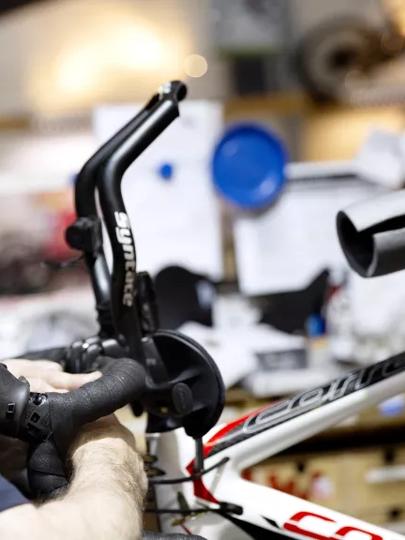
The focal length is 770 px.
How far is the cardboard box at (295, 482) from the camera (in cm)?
183.6
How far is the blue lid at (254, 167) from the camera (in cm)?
218.6
